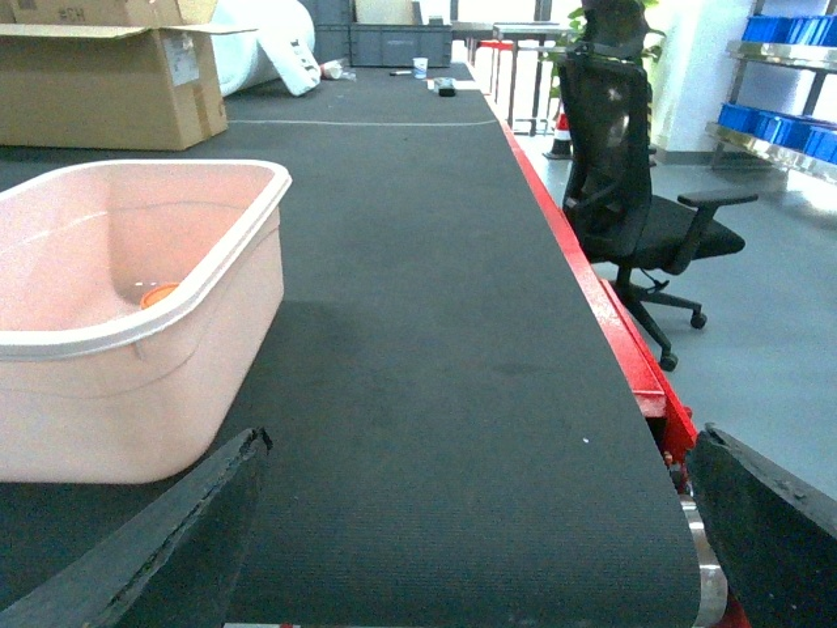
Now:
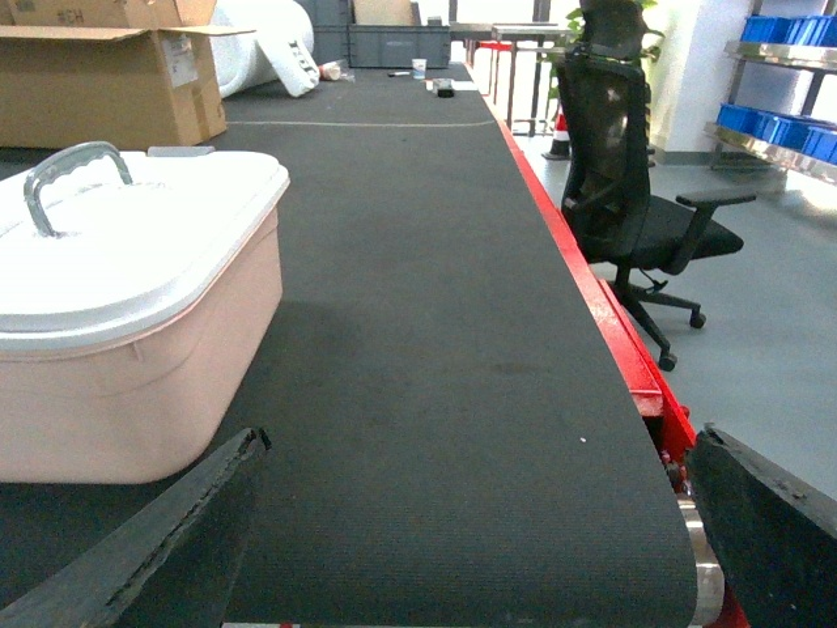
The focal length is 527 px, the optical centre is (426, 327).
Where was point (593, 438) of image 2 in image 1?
[596, 439]
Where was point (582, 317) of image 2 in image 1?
[585, 317]
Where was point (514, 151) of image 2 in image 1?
[515, 150]
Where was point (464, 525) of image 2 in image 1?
[467, 526]
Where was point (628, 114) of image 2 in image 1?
[629, 113]
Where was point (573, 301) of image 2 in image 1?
[575, 301]
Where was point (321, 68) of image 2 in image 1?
[322, 67]
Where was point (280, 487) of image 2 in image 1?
[282, 487]
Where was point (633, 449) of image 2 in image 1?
[636, 450]
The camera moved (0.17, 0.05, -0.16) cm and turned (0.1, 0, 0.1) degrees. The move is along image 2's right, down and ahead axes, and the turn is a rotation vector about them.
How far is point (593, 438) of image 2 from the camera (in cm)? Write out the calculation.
Match in image 1: (596, 439)
Lens distortion: small
With the camera's turn undone = (596, 439) rotated by (-0.1, 0, -0.1) degrees = (596, 440)
Parallax in x = 596 - 593 = 3 px, too small to triangulate
Depth by eye ≈ 40.8 cm
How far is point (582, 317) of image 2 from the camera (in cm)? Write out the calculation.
Match in image 1: (585, 317)
Lens distortion: small
With the camera's turn undone = (585, 317) rotated by (-0.1, 0, -0.1) degrees = (585, 318)
Parallax in x = 585 - 582 = 3 px, too small to triangulate
Depth by eye ≈ 56.8 cm
